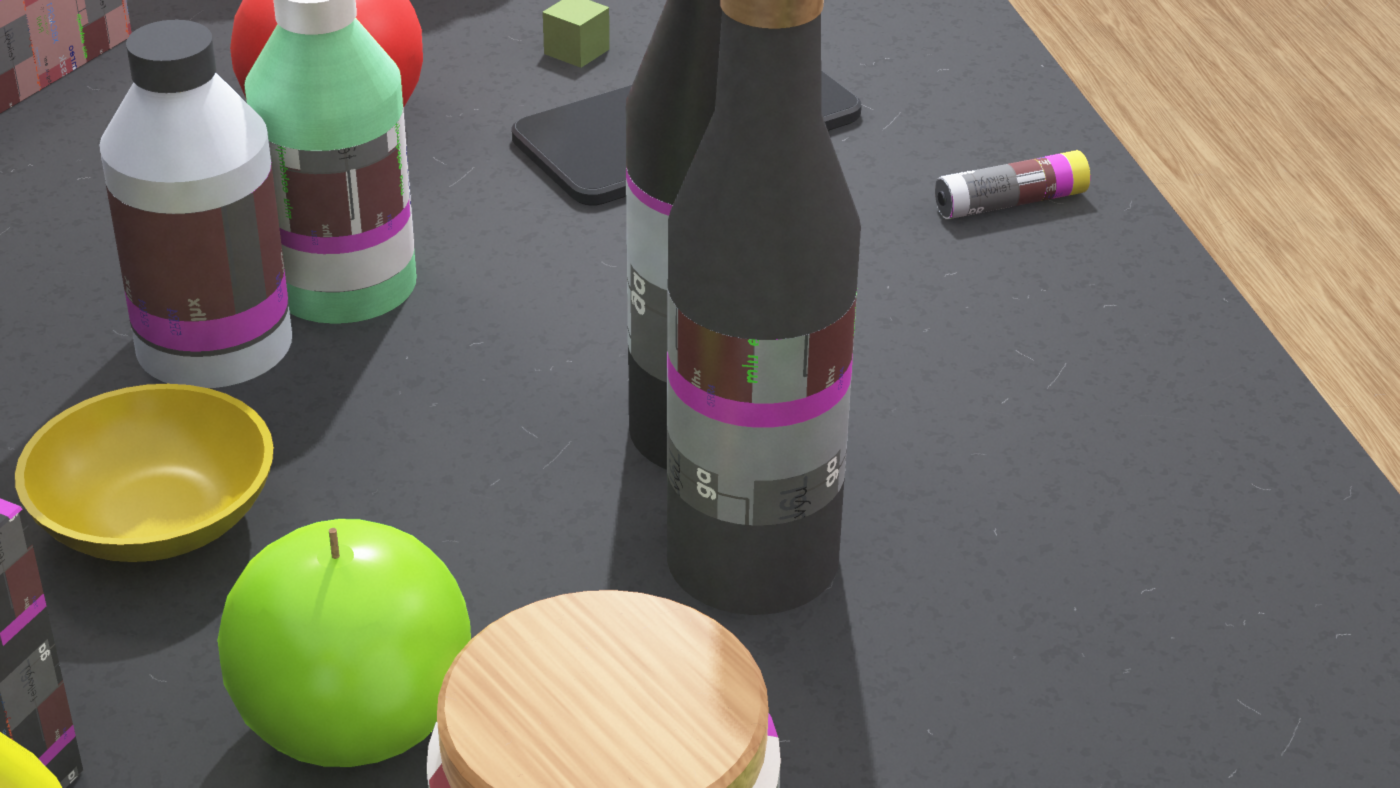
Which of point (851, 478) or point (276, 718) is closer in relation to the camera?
point (276, 718)

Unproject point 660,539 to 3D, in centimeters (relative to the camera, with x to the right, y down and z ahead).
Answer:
(-1.4, 5.1, 79.0)

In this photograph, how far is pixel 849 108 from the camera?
3.317 ft

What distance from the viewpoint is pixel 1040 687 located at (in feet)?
2.409

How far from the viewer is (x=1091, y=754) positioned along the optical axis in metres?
0.711

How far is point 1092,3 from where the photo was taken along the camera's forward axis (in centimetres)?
265.8

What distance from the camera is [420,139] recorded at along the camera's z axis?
39.41 inches

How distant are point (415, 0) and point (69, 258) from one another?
0.841 ft

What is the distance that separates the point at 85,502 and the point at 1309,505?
1.431 ft

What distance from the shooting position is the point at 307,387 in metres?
0.857

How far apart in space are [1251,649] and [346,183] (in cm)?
37.2

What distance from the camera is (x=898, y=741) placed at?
71.5 cm

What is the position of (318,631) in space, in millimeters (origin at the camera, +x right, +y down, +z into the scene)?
(-112, 70, 659)

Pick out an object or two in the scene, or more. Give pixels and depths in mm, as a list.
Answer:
- bottle [760, 326]: 687 mm
- block [576, 31]: 1043 mm

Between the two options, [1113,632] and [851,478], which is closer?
[1113,632]

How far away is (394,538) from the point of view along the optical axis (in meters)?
0.688

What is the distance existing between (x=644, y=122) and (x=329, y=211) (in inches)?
6.72

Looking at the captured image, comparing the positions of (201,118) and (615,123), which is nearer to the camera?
(201,118)
